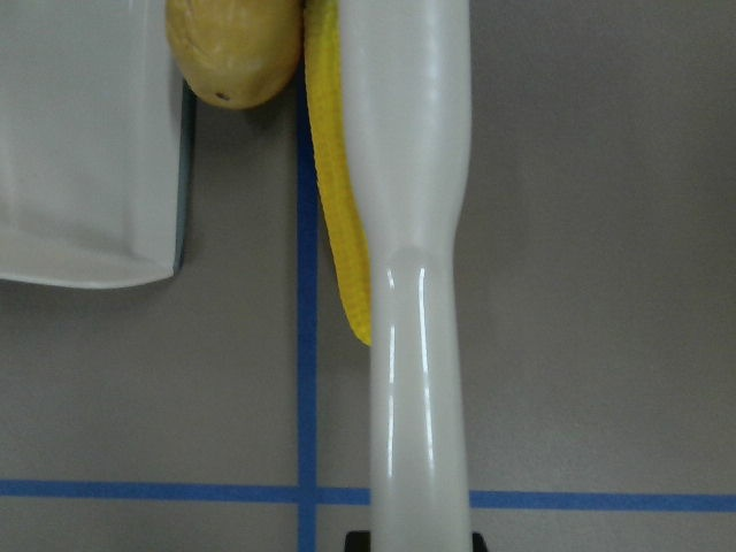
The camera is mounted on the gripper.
Of the surface at (406, 506) and the surface at (510, 282), the camera is farther from the surface at (510, 282).
Of the surface at (416, 89) and the surface at (176, 451), the camera is farther from the surface at (176, 451).
The surface at (489, 385) has a depth from the camera of 0.272 m.
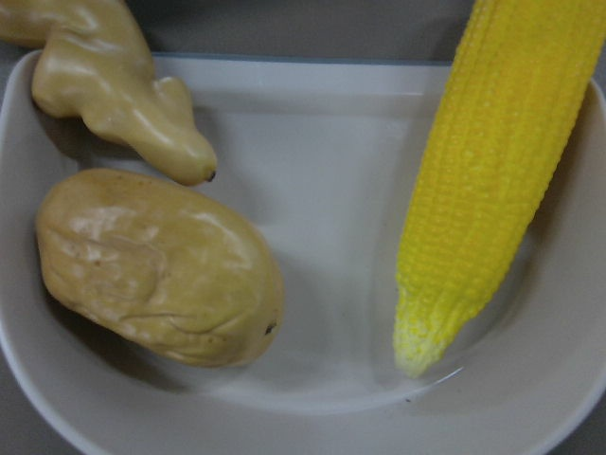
Of the surface at (451, 350) and the surface at (78, 289), the camera is farther from the surface at (451, 350).
Of the surface at (131, 262) and the surface at (464, 240), the camera is farther from the surface at (464, 240).
The surface at (436, 318) has a depth from the camera of 0.162 m.
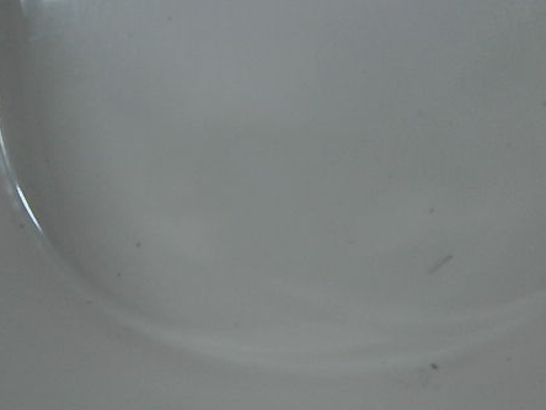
The surface at (223, 131) has a depth from the camera of 0.175 m.
